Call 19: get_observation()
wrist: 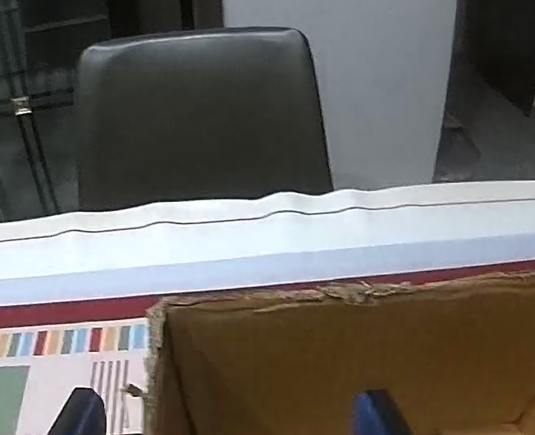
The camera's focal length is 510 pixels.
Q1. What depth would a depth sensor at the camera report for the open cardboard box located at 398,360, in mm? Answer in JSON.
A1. {"result_mm": 235}

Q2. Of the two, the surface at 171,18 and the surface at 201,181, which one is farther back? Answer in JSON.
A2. {"result": "surface at 171,18"}

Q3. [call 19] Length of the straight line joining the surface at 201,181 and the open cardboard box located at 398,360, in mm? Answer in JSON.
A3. {"result_mm": 565}

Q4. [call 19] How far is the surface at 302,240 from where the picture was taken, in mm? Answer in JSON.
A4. {"result_mm": 482}

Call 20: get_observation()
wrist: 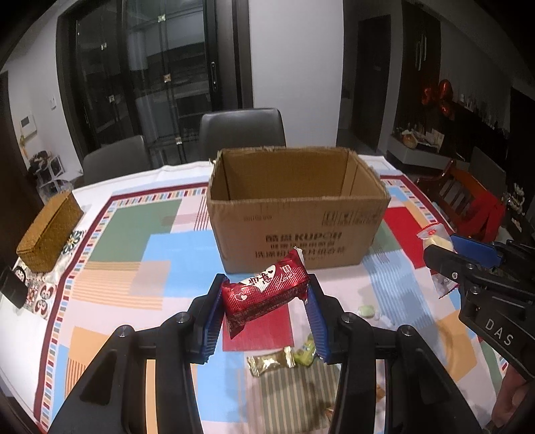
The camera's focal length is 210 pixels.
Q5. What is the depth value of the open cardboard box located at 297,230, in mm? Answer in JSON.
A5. {"result_mm": 253}

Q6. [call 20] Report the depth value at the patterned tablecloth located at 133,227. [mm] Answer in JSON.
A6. {"result_mm": 417}

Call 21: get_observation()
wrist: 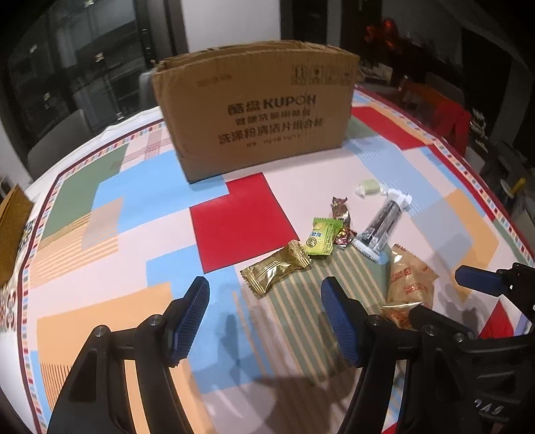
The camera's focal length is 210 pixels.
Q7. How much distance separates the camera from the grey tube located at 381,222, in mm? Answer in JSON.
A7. {"result_mm": 182}

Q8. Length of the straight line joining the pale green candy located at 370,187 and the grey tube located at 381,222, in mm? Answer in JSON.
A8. {"result_mm": 58}

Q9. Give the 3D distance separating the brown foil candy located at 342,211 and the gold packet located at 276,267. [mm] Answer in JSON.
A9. {"result_mm": 84}

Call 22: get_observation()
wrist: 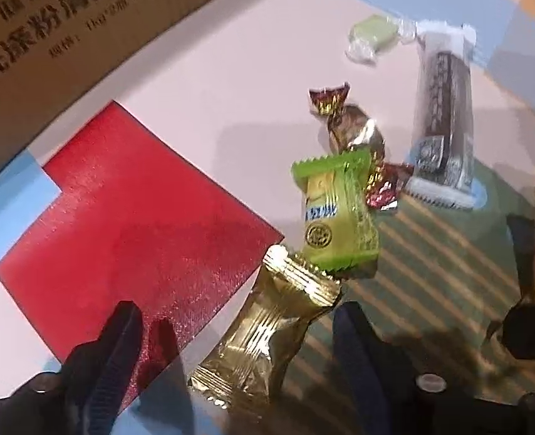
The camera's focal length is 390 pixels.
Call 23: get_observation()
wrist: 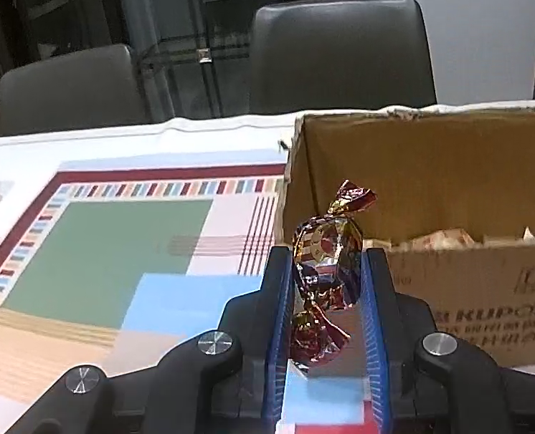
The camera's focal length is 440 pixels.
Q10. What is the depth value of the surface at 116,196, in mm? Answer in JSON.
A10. {"result_mm": 569}

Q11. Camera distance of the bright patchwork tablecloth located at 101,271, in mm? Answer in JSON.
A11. {"result_mm": 458}

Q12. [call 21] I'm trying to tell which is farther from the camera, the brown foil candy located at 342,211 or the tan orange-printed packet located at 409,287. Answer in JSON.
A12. {"result": "brown foil candy"}

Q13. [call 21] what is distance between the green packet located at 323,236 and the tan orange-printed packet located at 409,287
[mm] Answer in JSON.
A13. {"result_mm": 88}

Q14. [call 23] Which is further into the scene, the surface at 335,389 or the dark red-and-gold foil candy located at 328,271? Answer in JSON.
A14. {"result": "surface at 335,389"}

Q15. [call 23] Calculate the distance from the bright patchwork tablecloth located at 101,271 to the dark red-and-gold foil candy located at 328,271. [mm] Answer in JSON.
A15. {"result_mm": 400}

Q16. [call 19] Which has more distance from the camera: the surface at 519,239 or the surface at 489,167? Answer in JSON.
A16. {"result": "surface at 489,167"}

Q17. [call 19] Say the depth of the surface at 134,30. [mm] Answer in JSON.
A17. {"result_mm": 1193}

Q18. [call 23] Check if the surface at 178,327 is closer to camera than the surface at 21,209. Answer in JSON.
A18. {"result": true}

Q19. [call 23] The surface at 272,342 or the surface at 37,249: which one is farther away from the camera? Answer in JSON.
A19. {"result": "surface at 37,249"}

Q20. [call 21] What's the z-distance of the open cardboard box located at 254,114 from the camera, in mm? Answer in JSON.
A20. {"result_mm": 197}

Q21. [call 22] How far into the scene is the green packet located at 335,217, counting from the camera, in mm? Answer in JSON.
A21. {"result_mm": 131}

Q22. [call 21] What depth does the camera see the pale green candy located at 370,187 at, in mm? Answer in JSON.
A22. {"result_mm": 220}

